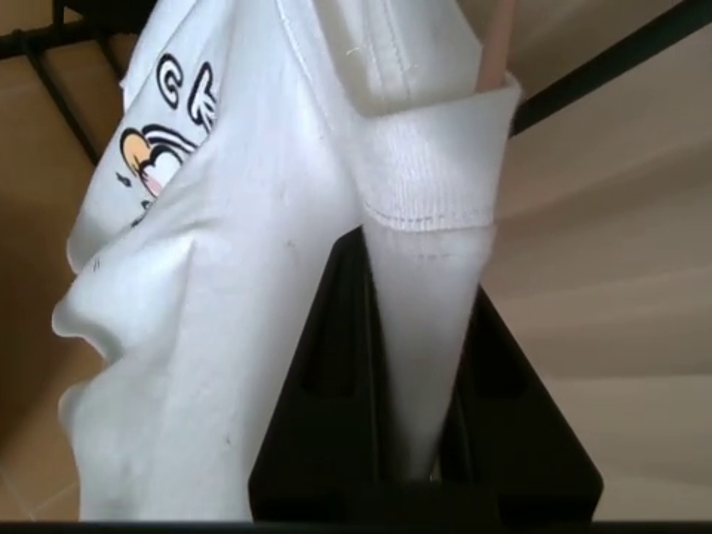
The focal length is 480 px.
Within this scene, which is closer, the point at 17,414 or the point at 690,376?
the point at 690,376

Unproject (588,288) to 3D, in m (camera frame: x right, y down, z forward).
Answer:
(0.340, 0.032, 0.694)

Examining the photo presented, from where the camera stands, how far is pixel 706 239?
538 millimetres

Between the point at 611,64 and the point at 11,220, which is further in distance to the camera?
the point at 11,220

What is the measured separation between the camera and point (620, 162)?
581 mm

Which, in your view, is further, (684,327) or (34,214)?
(34,214)

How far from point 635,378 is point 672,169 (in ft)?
1.057

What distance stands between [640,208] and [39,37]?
133.6cm

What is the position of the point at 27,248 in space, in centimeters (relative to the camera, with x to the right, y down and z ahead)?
(-71.8, -4.1, 102.6)

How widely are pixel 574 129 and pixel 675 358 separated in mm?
334

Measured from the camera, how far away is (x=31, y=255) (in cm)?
102.8

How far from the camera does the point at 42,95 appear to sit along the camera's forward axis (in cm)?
111.6

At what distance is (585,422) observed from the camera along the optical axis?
0.816 m

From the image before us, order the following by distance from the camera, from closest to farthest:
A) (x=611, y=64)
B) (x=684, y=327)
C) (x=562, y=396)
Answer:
(x=611, y=64) → (x=684, y=327) → (x=562, y=396)

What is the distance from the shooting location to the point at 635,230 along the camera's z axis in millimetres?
601

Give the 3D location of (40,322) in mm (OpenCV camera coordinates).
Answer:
(-672, 119, 1001)

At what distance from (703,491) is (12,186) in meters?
1.418

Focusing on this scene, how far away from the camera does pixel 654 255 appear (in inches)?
23.37

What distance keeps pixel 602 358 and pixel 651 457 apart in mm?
179

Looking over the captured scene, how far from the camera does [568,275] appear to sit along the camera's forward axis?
2.327ft

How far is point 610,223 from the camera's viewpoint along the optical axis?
62.2 cm

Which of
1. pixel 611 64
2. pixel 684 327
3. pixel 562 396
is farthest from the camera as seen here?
pixel 562 396

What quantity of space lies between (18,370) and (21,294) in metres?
0.159
